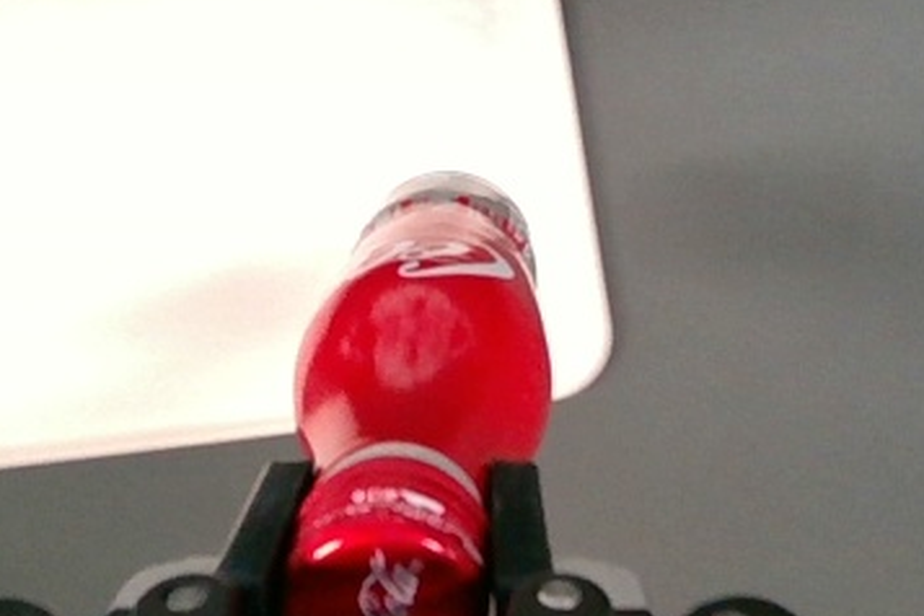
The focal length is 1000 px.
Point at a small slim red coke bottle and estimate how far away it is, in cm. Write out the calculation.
Position in the image: (423, 381)
Edges: (300, 434), (535, 447)
Size in pixels = √((535 - 300)² + (447 - 434)²) = 235 px
Physical size ≈ 4.2 cm
Distance from the camera = focal length · physical size / size in pixels = 1000 · 4.2 / 235 = 17.9 cm
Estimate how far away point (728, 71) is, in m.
0.47
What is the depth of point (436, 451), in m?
0.14
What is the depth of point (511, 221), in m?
0.27
